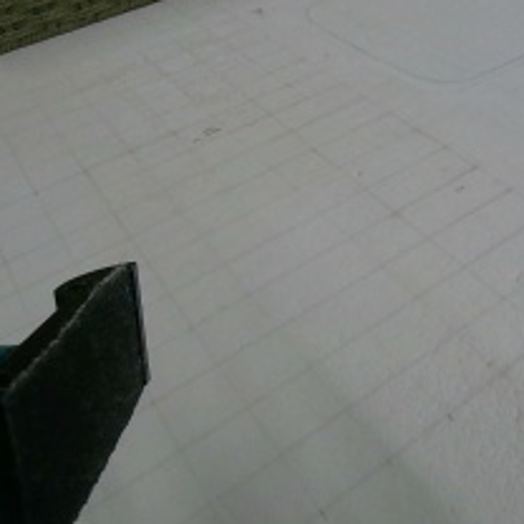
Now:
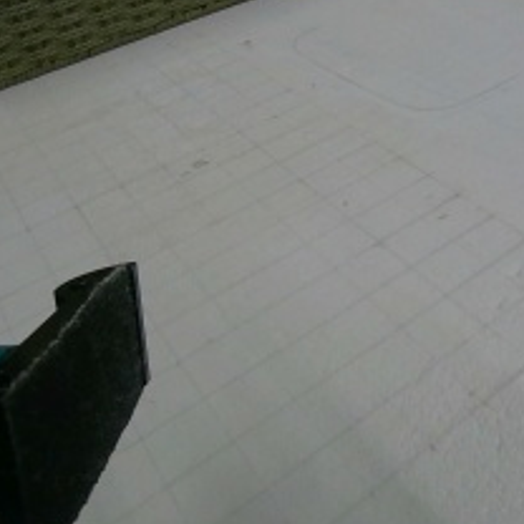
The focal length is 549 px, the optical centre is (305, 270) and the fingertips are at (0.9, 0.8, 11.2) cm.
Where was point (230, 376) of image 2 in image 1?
[244, 343]
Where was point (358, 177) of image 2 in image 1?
[374, 148]
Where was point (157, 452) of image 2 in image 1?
[170, 415]
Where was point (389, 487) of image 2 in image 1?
[403, 458]
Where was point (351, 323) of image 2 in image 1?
[367, 292]
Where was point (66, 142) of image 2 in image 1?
[74, 106]
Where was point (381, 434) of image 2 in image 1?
[398, 403]
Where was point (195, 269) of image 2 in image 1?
[207, 235]
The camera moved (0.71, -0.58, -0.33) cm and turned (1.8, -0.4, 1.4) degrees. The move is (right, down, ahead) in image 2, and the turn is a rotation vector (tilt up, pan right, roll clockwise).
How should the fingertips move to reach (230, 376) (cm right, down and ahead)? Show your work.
In image 1: (244, 343)
Lens distortion: small
Without the rotation = (244, 343) rotated by (-1.8, 0.4, -1.4) degrees = (250, 362)
Disparity in x = 250 - 230 = 20 px
Pixels from centre = 250 - 305 = -55 px
Depth = (focal length × move right - pixels from centre × move ahead) / disparity = (549 × 0.71 - (-55) × (-0.33)) / 20 = (389.79 - 18.15) / 20 = 371.64 / 20 = 18.6 cm
Right of the camera = (x - centre x) × depth / focal length = (230 - 305) × 18.6 / 549 = -2.5 cm
Down from the camera = (y - centre y) × depth / focal length = (376 - 270) × 18.6 / 549 = 3.6 cm
Offset = (right, down, depth) - fingertips = (-2.5, 3.6, 18.6) - (0.9, 0.8, 11.2) = (-3.4, 2.8, 7.4) cm
Between the fingers? no
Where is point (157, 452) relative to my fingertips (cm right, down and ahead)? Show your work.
In image 1: (170, 415)
Lens distortion: small
Without the rotation = (170, 415) rotated by (-1.8, 0.4, -1.4) degrees = (177, 437)
Disparity in x = 177 - 157 = 20 px
Pixels from centre = 177 - 305 = -128 px
Depth = (focal length × move right - pixels from centre × move ahead) / disparity = (549 × 0.71 - (-128) × (-0.33)) / 20 = (389.79 - 42.24) / 20 = 347.55 / 20 = 17.4 cm
Right of the camera = (x - centre x) × depth / focal length = (157 - 305) × 17.4 / 549 = -4.7 cm
Down from the camera = (y - centre y) × depth / focal length = (452 - 270) × 17.4 / 549 = 5.8 cm
Offset = (right, down, depth) - fingertips = (-4.7, 5.8, 17.4) - (0.9, 0.8, 11.2) = (-5.6, 5.0, 6.2) cm
Between the fingers? no
